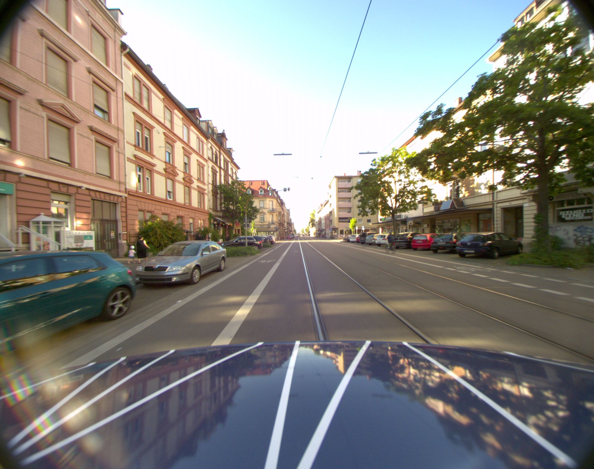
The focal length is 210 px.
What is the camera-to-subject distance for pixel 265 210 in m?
59.0

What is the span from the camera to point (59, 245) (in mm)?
10476

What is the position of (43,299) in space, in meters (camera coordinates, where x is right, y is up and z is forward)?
(-3.65, -0.90, 2.99)

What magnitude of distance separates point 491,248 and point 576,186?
6676 millimetres

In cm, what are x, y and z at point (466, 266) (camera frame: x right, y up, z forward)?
(844, -148, 1043)

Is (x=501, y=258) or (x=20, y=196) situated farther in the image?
(x=501, y=258)

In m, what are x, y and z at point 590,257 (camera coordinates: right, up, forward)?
(12.21, -0.88, 8.71)

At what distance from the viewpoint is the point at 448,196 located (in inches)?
961

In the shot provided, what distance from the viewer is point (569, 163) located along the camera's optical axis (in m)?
11.2

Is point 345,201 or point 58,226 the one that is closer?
point 58,226

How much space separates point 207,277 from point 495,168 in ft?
51.2

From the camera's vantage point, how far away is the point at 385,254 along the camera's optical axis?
16.3 metres

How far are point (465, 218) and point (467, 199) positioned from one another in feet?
6.45

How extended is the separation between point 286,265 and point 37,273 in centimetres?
904

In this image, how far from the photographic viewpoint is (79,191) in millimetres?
11810

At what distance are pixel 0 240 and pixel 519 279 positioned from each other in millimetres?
19213

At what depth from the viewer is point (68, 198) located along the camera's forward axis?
11484 mm

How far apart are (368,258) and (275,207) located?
49315 millimetres

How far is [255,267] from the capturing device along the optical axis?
11288mm

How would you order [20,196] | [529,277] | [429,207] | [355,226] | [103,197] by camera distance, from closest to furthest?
[529,277] < [20,196] < [103,197] < [429,207] < [355,226]

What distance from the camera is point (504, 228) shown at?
18136 mm

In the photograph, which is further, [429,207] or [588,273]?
[429,207]

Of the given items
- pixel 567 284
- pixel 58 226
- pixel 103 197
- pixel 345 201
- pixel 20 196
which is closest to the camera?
pixel 567 284
